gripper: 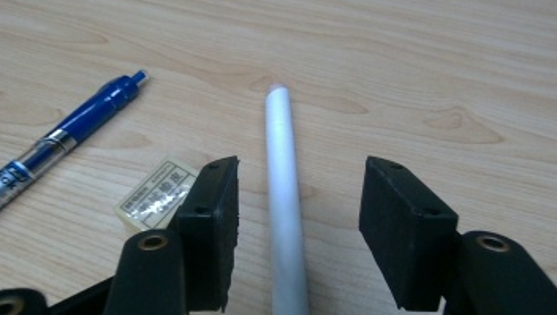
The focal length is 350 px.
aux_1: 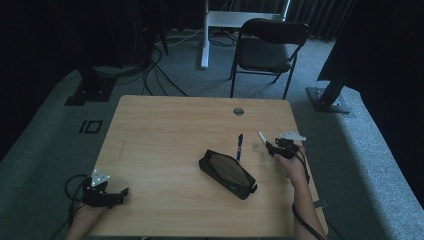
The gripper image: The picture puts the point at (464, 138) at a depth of 17 centimeters.
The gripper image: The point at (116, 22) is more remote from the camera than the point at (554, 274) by 9 centimeters.
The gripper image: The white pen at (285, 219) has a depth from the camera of 13 centimeters.
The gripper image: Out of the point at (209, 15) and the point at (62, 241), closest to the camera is the point at (62, 241).
